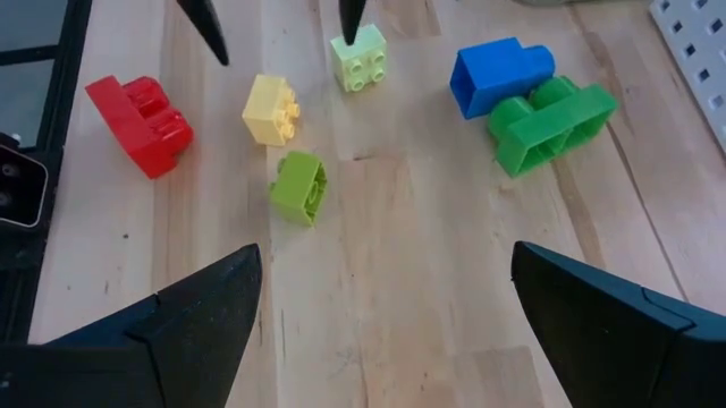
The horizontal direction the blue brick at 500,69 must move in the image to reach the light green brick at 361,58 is left.
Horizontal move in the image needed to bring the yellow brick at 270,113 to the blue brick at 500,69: right.
